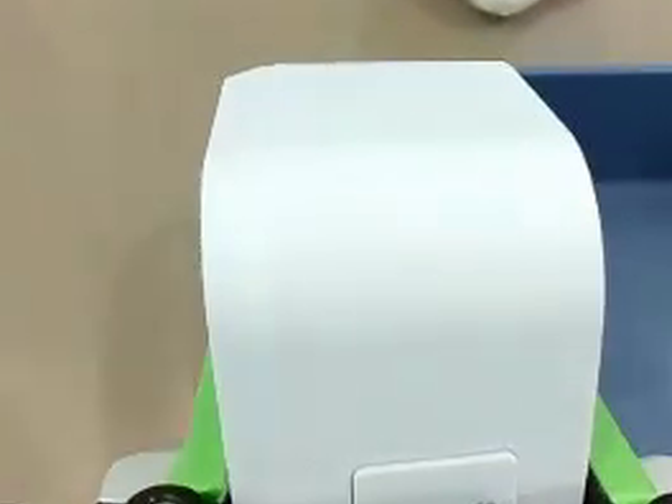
**Question:** how far away is the surface at (375, 276) from the camera in this shot
A: 21.8 centimetres B: 10.0 centimetres C: 47.2 centimetres D: 4.6 centimetres
**Answer:** B: 10.0 centimetres

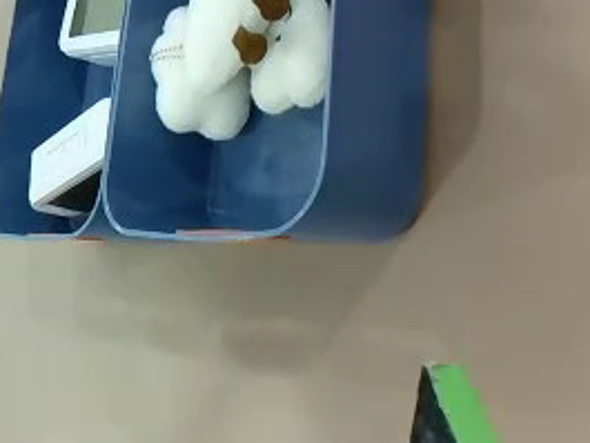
**Question:** how far away is the surface at (123, 415) from the camera in this shot
A: 63.5 centimetres B: 43.3 centimetres C: 29.6 centimetres D: 20.2 centimetres
**Answer:** A: 63.5 centimetres

